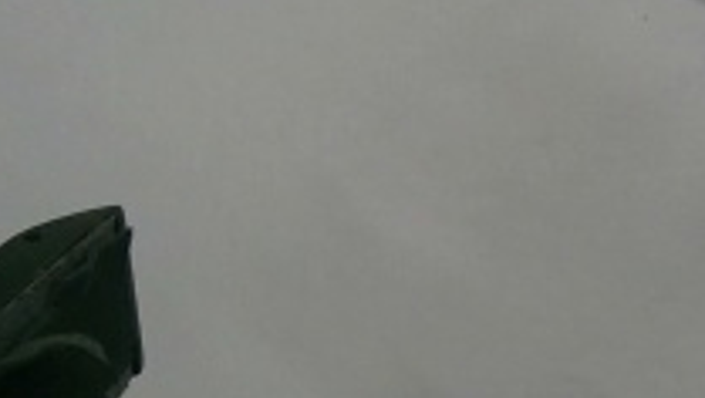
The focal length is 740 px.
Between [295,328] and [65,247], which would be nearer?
[65,247]

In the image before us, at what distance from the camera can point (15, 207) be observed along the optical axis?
9.00 inches

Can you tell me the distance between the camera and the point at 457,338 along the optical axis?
7.41 inches

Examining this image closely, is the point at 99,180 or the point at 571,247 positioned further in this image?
the point at 99,180

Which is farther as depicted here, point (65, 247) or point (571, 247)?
point (571, 247)

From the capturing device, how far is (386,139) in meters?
0.225

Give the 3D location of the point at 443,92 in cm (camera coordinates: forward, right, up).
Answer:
(23.2, 2.9, 3.4)

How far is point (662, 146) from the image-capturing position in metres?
0.211

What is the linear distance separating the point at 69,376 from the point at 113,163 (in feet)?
0.547

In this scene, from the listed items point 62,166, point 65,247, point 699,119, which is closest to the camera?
point 65,247

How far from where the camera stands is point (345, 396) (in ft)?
0.605

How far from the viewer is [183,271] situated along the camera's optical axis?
0.688 ft

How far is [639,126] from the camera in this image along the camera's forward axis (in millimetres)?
215

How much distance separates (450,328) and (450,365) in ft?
0.033

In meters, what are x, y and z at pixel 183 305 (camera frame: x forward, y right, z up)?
(0.204, -0.045, -0.029)

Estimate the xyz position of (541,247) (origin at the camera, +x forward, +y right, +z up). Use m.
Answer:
(0.198, 0.052, -0.013)

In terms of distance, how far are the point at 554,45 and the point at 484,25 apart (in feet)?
0.082

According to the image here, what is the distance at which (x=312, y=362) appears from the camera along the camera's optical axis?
19.0 centimetres

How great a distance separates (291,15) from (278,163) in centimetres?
6.3

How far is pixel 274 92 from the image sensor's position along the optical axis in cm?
24.1

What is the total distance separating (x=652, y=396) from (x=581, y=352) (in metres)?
0.020

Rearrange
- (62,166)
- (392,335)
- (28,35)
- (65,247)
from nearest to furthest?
(65,247) < (392,335) < (62,166) < (28,35)

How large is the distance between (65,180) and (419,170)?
0.353 ft
